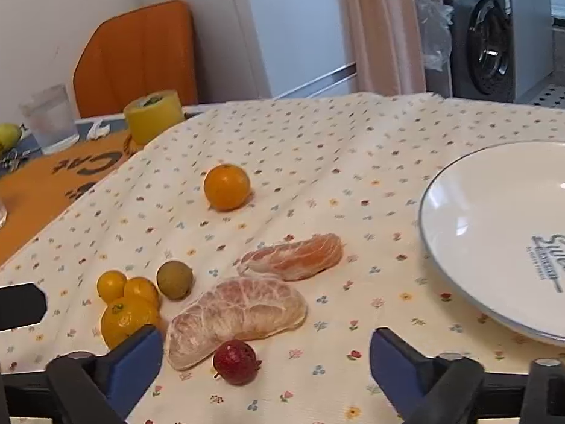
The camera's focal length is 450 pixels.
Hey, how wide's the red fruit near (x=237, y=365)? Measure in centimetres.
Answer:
2.5 centimetres
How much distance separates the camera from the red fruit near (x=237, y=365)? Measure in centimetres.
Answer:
23.4 centimetres
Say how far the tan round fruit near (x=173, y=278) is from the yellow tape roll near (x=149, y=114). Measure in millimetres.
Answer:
342 millimetres
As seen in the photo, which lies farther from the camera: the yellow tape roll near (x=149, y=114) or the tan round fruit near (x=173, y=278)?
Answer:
the yellow tape roll
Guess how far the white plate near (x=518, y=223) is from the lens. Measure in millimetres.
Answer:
282 millimetres
